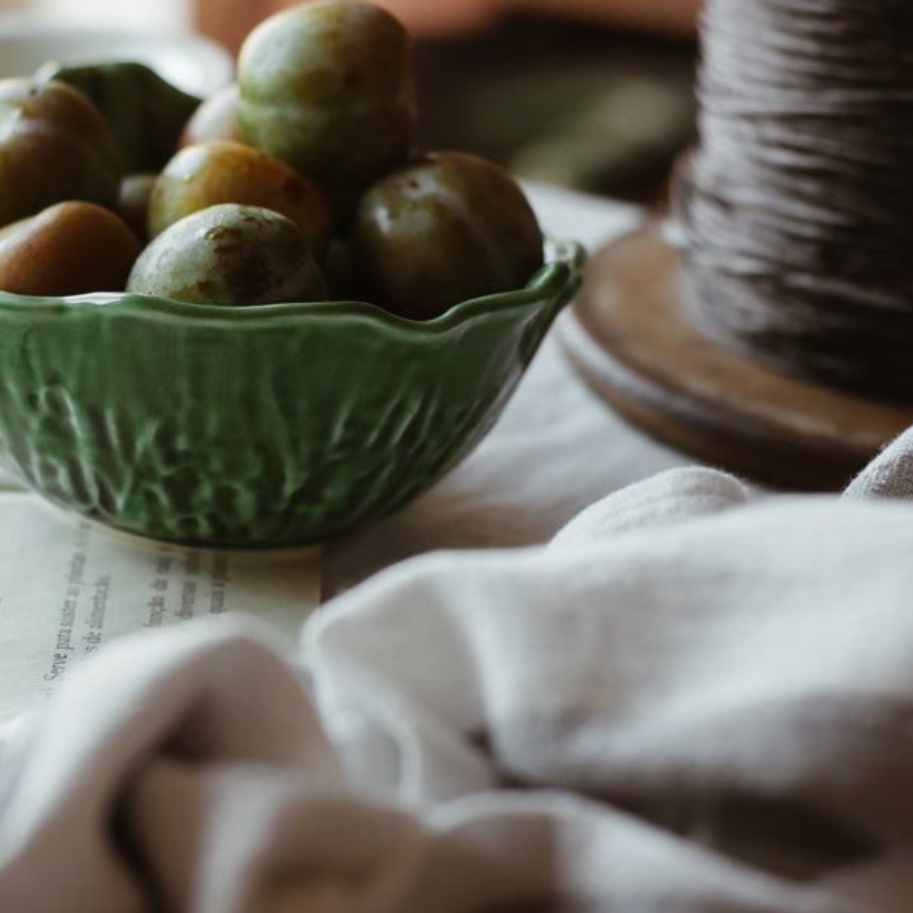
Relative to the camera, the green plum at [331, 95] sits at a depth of 74.8 centimetres.
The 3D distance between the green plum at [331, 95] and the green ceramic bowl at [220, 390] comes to 8.1 centimetres.
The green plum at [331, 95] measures 4.3 centimetres across.
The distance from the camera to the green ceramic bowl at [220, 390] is 71.5 centimetres.
